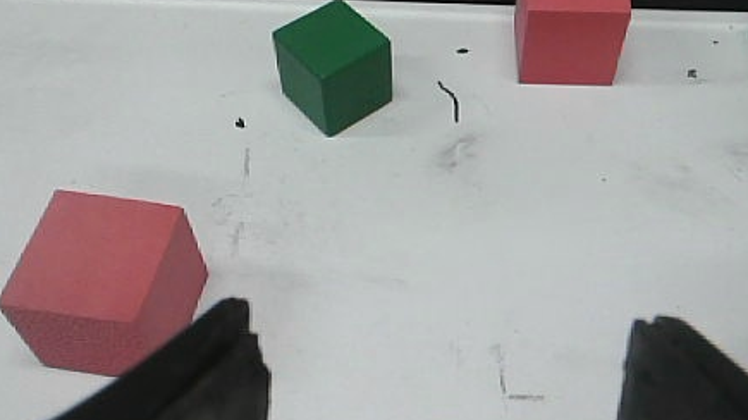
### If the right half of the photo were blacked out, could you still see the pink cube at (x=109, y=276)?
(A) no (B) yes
(B)

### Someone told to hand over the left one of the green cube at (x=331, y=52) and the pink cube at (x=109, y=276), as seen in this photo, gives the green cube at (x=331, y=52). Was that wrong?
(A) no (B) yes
(B)

